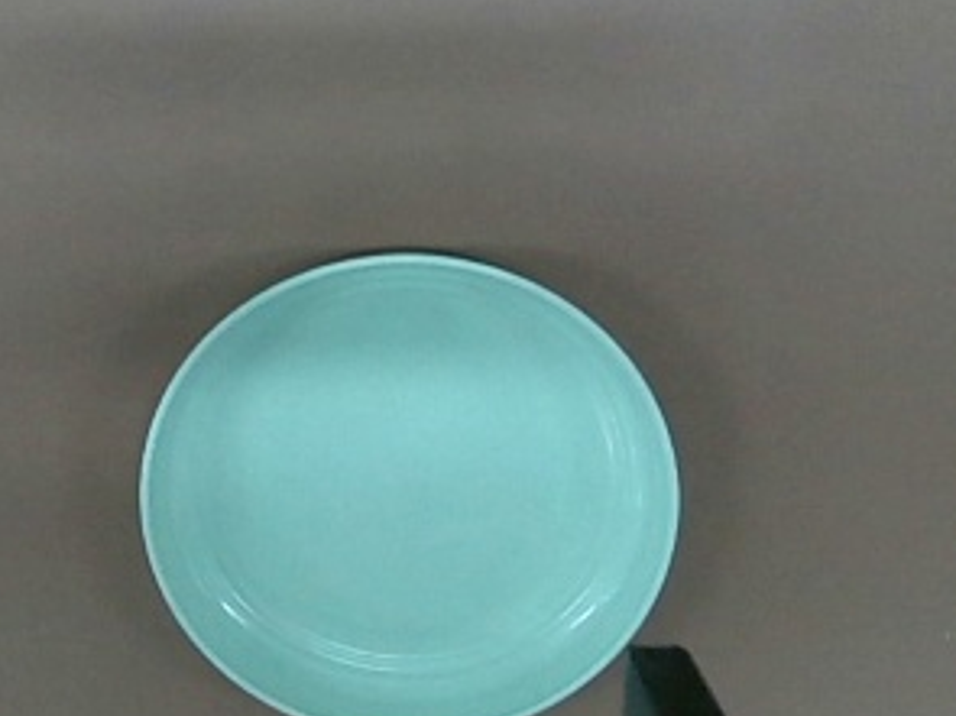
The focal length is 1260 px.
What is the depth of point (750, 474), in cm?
47.8
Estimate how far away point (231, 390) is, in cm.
46.5
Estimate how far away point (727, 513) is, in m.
0.48
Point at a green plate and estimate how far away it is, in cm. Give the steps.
Pixel: (413, 464)
Endpoints: (144, 497), (678, 497)
Size in the image = 678 - 144 = 534 px
Actual size: about 19.6 cm
Distance = focal length * actual size / size in the image = 1260 * 19.6 / 534 = 46.2 cm
